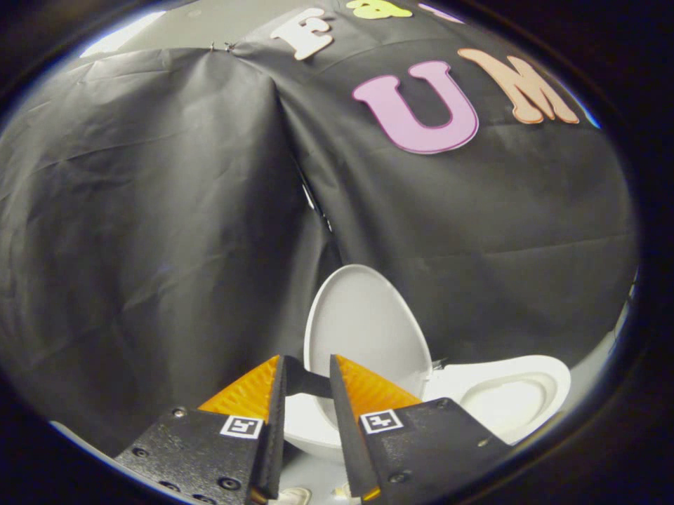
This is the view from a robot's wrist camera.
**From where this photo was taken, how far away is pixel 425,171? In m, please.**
0.514 m

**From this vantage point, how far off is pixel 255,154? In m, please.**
0.499 m

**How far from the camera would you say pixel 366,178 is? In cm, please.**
58.8 cm

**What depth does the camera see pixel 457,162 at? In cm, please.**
46.8 cm

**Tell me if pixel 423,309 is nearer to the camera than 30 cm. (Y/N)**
N

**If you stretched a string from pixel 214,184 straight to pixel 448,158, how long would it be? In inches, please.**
22.1 in

